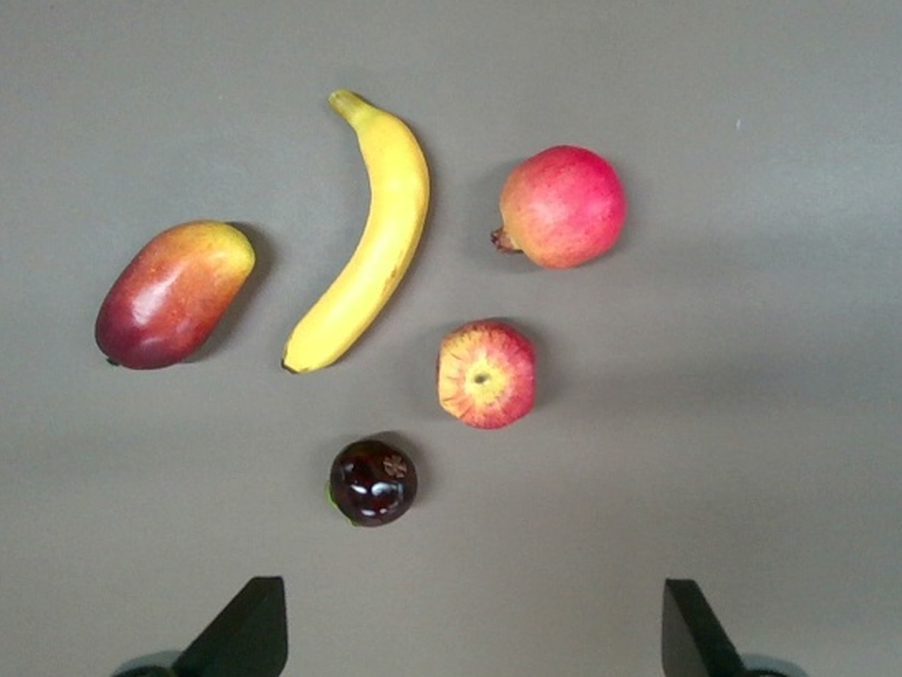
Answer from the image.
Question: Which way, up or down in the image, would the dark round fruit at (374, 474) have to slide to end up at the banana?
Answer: up

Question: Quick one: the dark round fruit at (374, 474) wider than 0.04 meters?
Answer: Yes.

